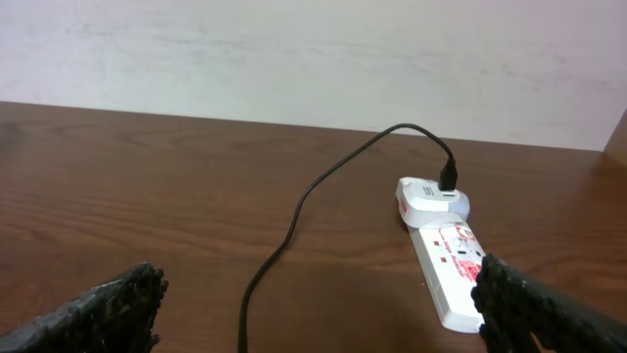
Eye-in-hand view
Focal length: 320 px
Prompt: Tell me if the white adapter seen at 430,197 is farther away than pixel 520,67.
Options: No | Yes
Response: No

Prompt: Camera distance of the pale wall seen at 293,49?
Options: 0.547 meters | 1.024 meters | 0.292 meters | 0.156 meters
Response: 0.547 meters

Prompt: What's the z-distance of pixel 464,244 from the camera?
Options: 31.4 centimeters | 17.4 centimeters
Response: 31.4 centimeters

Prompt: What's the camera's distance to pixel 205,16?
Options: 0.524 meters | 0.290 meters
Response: 0.524 meters

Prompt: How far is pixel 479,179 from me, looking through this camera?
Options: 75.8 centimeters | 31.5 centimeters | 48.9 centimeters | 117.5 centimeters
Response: 48.9 centimeters

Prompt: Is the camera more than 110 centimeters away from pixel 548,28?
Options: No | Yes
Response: No

